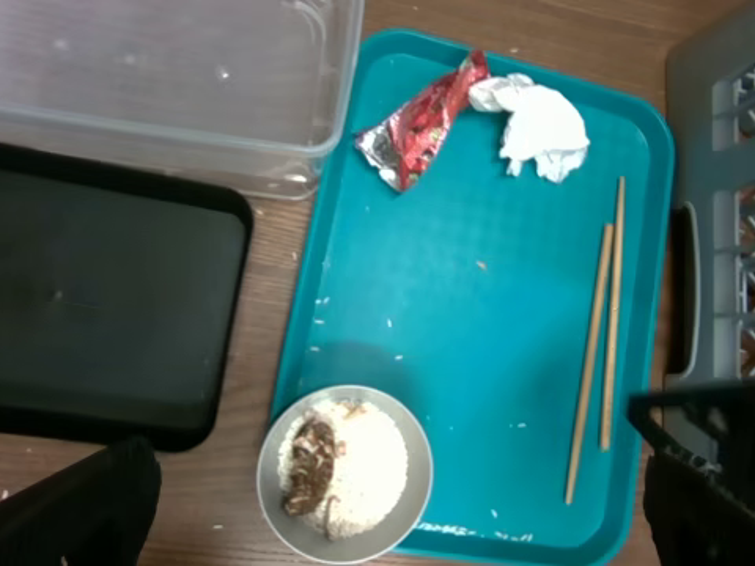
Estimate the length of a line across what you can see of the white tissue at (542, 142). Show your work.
True size ≈ 9.6 cm
Endpoints: (508, 77), (562, 178)
Size in the image = √((562 - 508)² + (178 - 77)²) = 115 px
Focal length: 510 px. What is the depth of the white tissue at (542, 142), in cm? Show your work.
Distance from the camera = focal length · true size / size in the image = 510 · 9.6 / 115 = 42.6 cm
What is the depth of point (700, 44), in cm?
45.5
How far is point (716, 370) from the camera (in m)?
0.406
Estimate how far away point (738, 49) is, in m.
0.415
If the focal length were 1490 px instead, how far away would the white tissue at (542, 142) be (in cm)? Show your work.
Distance from the camera = focal length · true size / size in the image = 1490 · 9.6 / 115 = 124.4 cm
